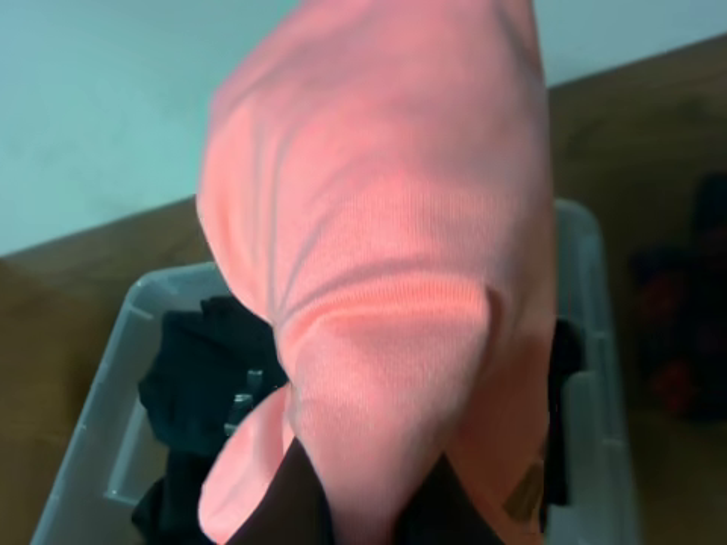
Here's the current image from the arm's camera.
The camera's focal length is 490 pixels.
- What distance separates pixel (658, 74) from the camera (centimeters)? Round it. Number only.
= 45
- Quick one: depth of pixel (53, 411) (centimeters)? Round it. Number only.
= 63
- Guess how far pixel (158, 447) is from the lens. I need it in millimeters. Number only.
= 420
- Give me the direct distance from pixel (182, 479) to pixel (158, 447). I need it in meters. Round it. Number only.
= 0.05
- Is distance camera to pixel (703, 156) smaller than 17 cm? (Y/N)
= N
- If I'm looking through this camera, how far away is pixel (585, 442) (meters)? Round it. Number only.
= 0.25
